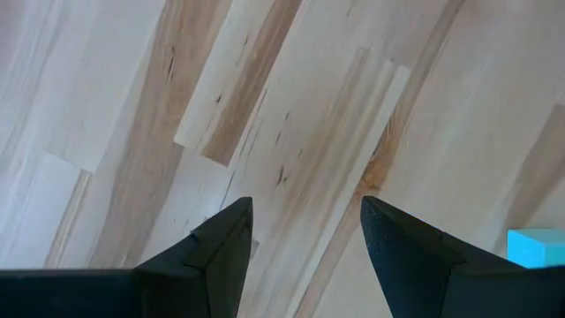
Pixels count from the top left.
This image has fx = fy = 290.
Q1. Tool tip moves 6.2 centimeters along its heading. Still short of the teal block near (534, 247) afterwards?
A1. Nope.

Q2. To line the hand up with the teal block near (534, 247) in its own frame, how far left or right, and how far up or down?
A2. 14.1 centimeters right; 5.2 centimeters down.

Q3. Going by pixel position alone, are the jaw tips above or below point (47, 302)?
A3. Above.

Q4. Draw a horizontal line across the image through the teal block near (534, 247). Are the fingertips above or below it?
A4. Above.

